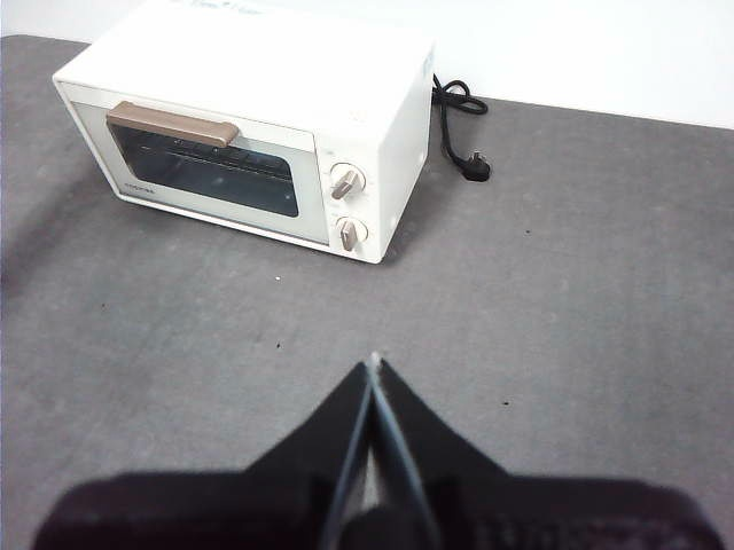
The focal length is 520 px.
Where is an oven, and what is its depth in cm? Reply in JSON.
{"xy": [263, 79], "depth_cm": 52.0}
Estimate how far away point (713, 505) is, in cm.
46.0
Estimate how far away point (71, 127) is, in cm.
80.4
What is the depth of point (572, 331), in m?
0.572
